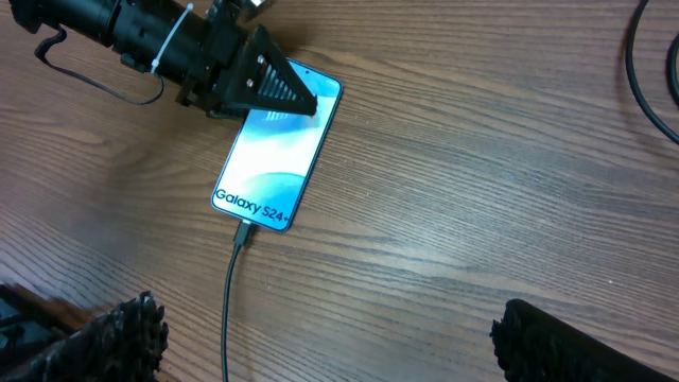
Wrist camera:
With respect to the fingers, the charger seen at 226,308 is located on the left.
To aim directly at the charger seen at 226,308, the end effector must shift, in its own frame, down.
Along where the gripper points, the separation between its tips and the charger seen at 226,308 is 18 cm.
